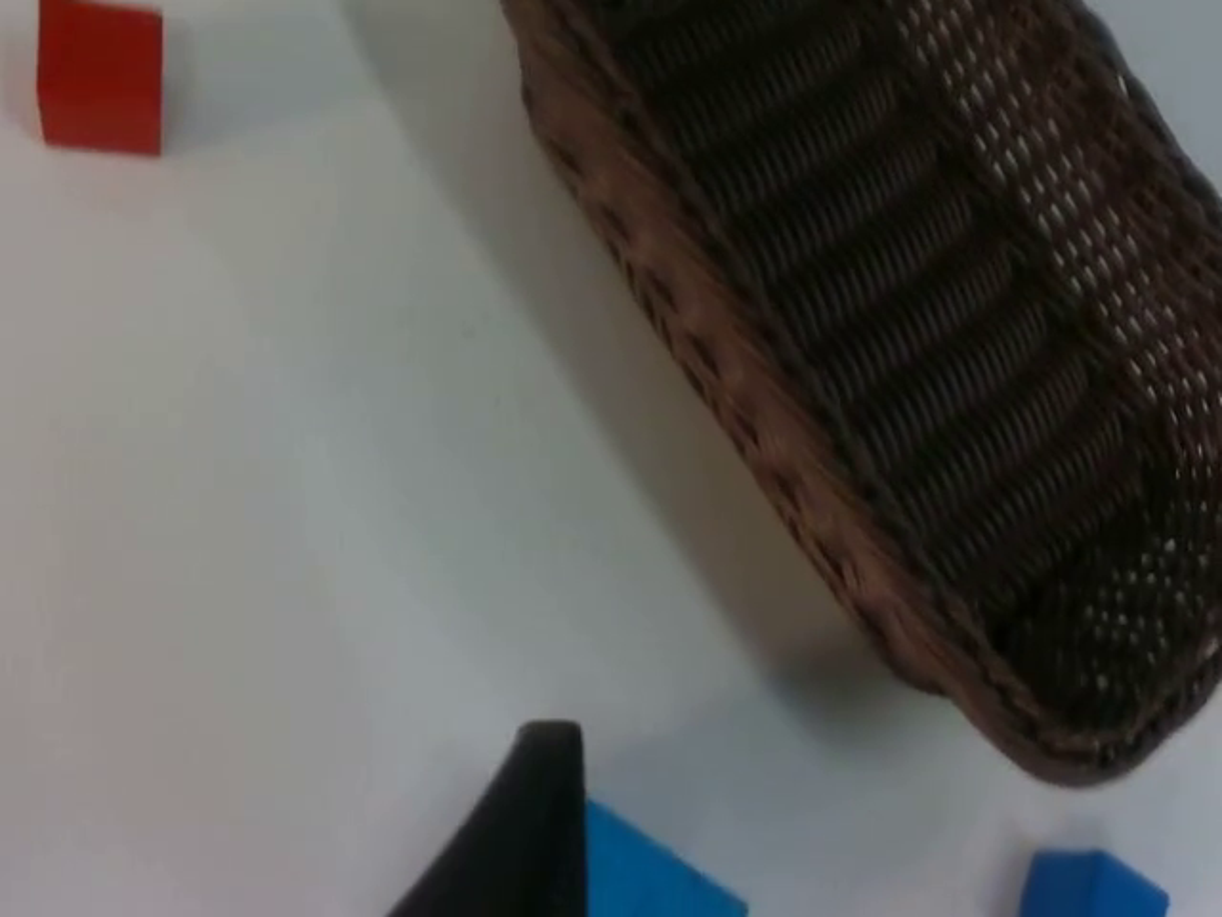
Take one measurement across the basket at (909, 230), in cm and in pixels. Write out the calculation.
Physical size ≈ 17.5 cm
Edges: (733, 440), (1174, 144)
Size in pixels = √((1174 − 733)² + (440 − 144)²) = 531 px
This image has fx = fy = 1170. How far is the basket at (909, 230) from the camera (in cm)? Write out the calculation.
Distance = focal length × physical size / size in pixels = 1170 × 17.5 / 531 = 38.6 cm
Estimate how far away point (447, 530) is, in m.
0.325
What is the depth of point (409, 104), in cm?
36.1
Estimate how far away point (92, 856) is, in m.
0.272
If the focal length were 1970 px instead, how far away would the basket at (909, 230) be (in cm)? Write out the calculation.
Distance = focal length × physical size / size in pixels = 1970 × 17.5 / 531 = 64.9 cm
